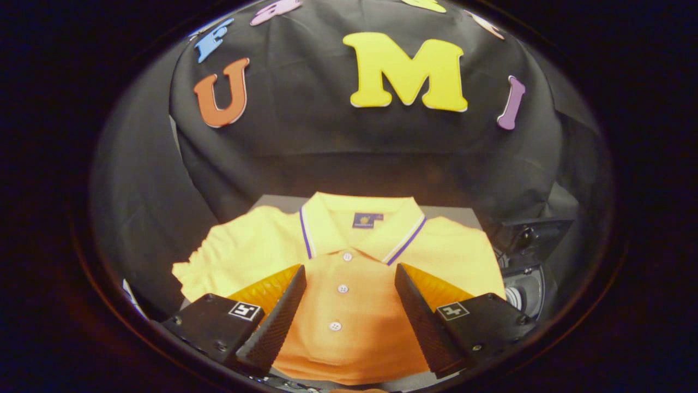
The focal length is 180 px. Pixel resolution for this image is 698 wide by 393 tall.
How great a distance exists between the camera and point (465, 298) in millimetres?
72

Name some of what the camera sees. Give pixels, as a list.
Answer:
- grey desk (284, 201)
- yellow polo shirt (343, 262)

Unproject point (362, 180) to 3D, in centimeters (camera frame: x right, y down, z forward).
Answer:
(3.1, -6.9, 61.7)

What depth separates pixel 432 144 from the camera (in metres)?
0.493

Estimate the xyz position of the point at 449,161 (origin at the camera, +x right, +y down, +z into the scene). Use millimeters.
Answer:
(325, -144, 527)

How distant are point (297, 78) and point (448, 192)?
27.62 inches

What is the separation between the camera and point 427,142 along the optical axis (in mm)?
487

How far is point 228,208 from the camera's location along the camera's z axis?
28.89 inches

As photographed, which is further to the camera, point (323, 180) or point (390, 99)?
point (323, 180)

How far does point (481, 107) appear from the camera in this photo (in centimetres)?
36.4

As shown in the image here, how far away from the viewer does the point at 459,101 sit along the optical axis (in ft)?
1.205

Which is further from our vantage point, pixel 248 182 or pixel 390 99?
pixel 248 182

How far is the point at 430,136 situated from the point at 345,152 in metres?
0.276

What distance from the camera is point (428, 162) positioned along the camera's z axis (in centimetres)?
54.0

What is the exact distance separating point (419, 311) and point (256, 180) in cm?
74.0

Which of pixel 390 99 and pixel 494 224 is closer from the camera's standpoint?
pixel 390 99

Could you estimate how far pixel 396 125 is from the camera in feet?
1.521

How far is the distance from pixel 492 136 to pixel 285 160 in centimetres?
74.7
